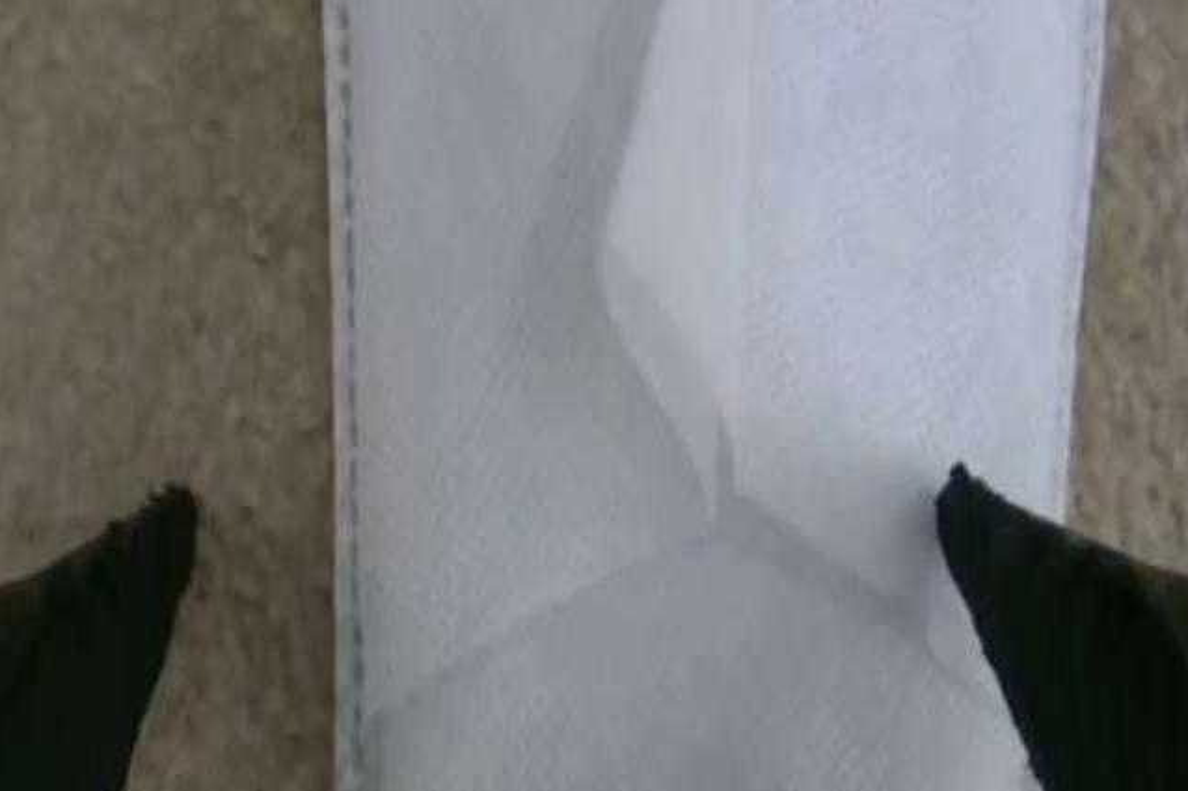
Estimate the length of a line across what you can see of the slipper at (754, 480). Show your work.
Actual size ≈ 10.4 cm
Opposite edges: (337, 480), (1066, 480)
Size in the image = 1066 - 337 = 729 px
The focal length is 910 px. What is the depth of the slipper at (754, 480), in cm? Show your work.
Distance from the camera = focal length × actual size / size in the image = 910 × 10.4 / 729 = 13.0 cm
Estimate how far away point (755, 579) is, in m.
0.126
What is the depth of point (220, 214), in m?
0.126
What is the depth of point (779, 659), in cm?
12.6
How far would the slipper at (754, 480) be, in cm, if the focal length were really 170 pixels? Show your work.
Distance from the camera = focal length × actual size / size in the image = 170 × 10.4 / 729 = 2.4 cm
